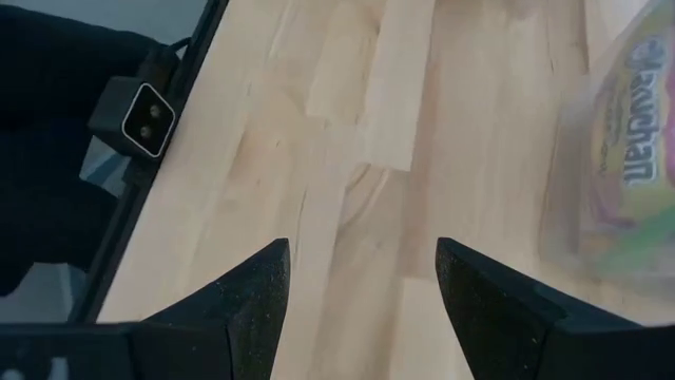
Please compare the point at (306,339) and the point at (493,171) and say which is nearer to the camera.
the point at (306,339)
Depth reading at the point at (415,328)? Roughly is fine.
around 22 centimeters
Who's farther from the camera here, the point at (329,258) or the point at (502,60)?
the point at (502,60)
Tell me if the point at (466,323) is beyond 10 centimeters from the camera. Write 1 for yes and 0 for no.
0
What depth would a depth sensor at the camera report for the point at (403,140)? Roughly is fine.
around 27 centimeters
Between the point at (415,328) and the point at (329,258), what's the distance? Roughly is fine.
around 7 centimeters
